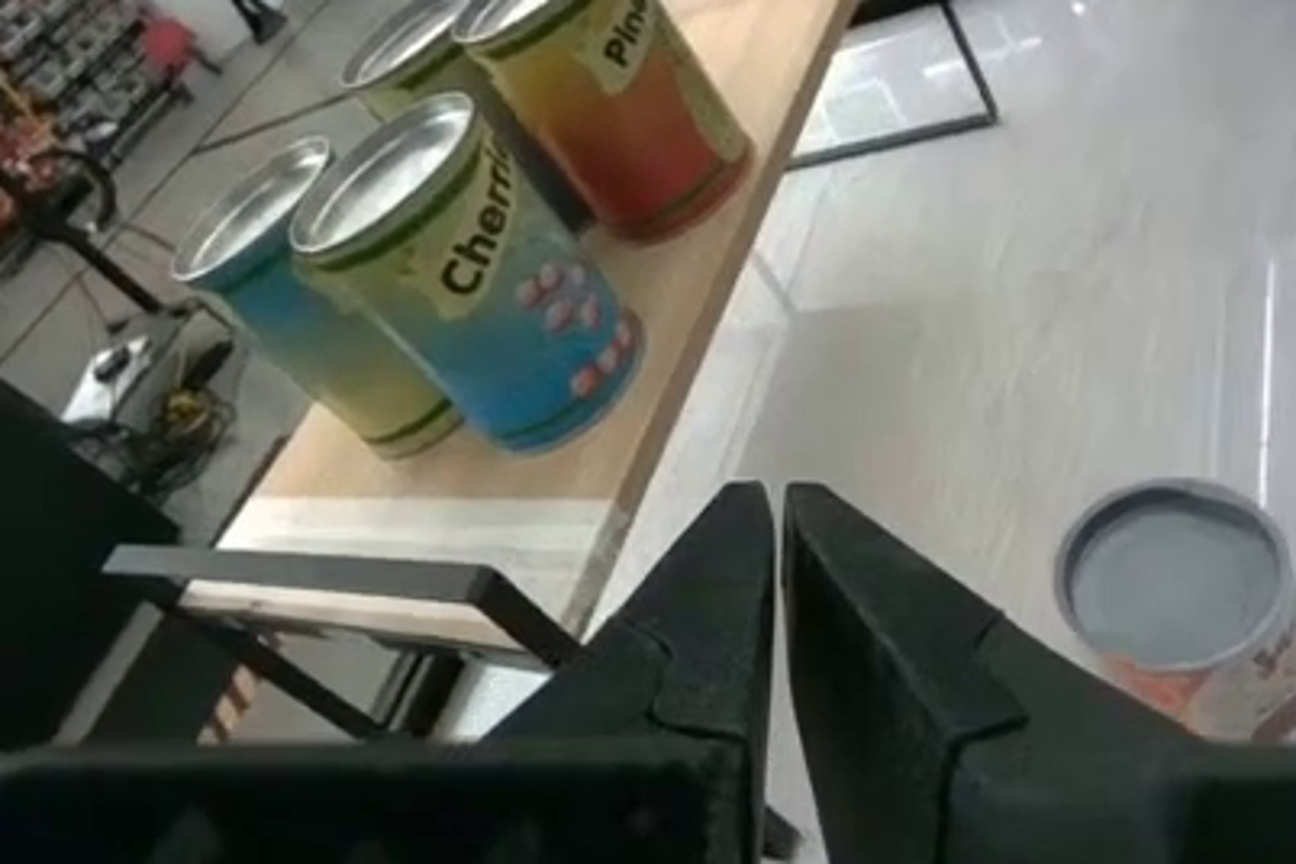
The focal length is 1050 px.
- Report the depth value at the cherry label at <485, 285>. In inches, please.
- Roughly 11.8 in.
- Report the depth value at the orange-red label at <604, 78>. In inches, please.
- Roughly 13.6 in.
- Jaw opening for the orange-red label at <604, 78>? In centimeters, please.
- I'd say 5.9 cm.
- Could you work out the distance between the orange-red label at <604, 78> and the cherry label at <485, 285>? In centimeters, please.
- I get 9.0 cm.
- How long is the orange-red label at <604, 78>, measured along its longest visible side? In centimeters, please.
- About 8.4 cm, I think.
